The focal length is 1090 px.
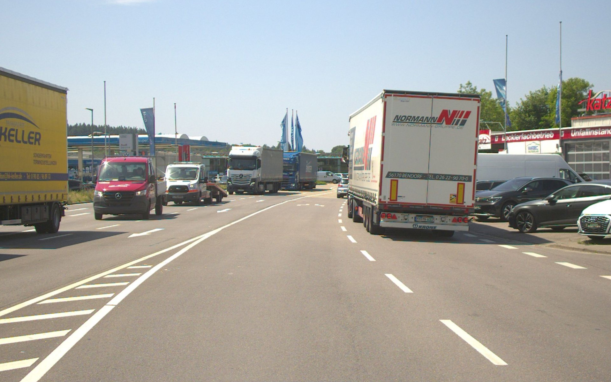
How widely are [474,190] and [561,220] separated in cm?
412

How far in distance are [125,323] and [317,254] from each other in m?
11.5

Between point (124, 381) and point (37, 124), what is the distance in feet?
64.2

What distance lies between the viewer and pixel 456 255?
23.3 meters

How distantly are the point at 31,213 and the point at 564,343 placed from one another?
61.3 feet

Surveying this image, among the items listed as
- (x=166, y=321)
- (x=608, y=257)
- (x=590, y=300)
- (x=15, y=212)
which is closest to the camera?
(x=166, y=321)

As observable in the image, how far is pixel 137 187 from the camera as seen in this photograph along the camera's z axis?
39.4m

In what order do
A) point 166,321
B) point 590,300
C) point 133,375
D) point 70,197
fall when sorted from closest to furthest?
1. point 133,375
2. point 166,321
3. point 590,300
4. point 70,197

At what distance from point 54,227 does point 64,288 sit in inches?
589

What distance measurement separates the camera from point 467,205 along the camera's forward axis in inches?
1108

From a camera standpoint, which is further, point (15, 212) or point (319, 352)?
point (15, 212)

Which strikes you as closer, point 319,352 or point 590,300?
point 319,352

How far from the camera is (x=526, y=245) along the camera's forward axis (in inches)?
1087

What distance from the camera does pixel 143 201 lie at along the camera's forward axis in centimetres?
3944

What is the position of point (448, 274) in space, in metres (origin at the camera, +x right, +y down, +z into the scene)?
(2.43, 1.42, 18.69)

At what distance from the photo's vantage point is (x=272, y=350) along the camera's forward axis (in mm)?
10016

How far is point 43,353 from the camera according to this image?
969 centimetres

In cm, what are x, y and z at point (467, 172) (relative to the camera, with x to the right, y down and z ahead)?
(415, -48, 2812)

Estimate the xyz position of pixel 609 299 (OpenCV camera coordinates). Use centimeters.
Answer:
(418, 148, 1504)

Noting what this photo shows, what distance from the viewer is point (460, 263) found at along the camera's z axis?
69.7 ft

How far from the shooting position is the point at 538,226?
31.6 m

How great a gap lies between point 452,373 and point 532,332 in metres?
2.79

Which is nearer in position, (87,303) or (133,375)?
(133,375)
